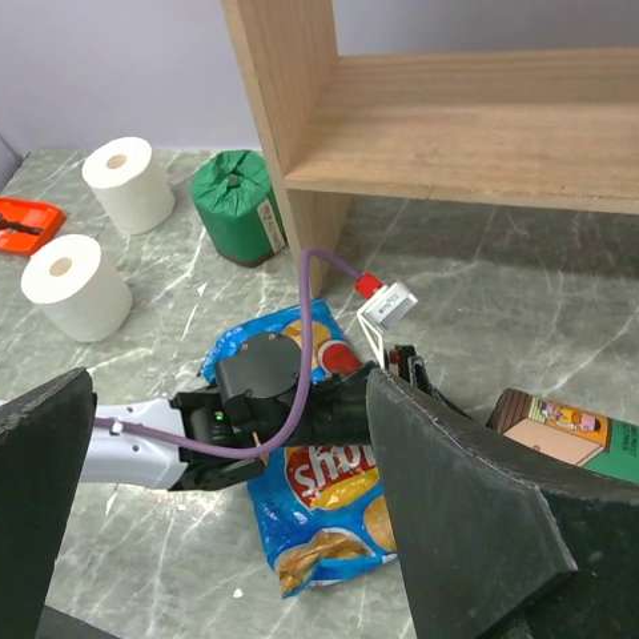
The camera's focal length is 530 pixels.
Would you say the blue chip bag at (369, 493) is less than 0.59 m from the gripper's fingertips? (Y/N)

Y

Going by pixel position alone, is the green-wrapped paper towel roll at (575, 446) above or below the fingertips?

In the image, the green-wrapped paper towel roll at (575, 446) is below the fingertips.

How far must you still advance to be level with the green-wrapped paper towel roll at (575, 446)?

That'd be 0.099 m.

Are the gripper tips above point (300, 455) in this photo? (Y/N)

Y.

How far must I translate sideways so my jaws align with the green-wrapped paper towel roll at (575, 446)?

Looks like 0.257 m right.

